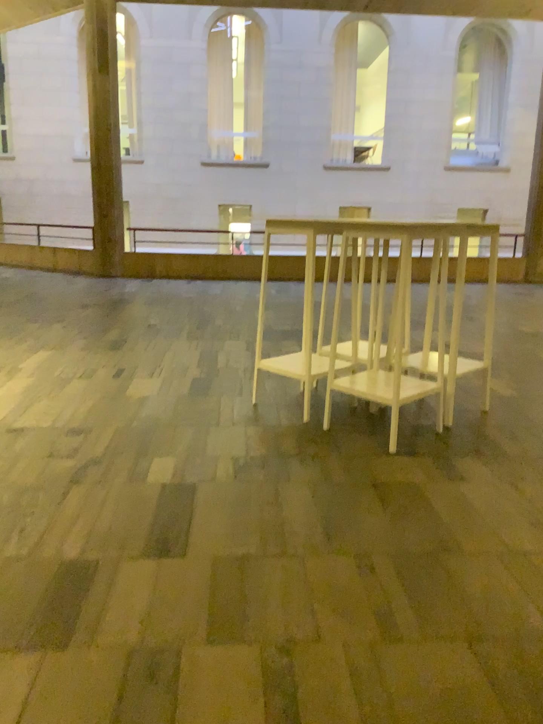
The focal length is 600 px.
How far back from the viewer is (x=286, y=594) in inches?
74.9

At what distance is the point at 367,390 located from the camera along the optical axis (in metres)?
3.50

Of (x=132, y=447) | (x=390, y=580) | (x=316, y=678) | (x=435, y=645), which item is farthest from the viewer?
(x=132, y=447)

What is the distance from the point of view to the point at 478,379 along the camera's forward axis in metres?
4.30

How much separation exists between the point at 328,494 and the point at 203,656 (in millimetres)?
1064

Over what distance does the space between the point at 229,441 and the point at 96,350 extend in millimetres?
2221

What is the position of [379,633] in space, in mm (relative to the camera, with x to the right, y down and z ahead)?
(314, 809, 1734)

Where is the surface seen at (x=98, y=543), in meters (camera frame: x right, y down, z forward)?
(-0.62, 0.69, 2.17)

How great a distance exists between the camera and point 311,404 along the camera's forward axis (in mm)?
3791

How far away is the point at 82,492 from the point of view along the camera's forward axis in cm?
256

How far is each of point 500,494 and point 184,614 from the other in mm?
1484

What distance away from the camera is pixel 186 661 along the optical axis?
1.61 meters

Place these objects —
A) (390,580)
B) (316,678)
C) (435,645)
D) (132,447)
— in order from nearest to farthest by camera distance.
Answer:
(316,678)
(435,645)
(390,580)
(132,447)

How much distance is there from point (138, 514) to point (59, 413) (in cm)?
138

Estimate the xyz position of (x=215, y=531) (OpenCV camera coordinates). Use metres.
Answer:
(-0.21, 0.67, 2.26)

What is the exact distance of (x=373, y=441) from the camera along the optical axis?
3.22 meters

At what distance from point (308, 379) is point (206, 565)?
72.1 inches

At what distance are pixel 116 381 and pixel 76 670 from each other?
2683 mm

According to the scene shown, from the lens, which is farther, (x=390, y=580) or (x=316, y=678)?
(x=390, y=580)

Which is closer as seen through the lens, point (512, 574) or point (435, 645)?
point (435, 645)

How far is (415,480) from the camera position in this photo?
2734mm

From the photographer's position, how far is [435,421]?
3.46 metres
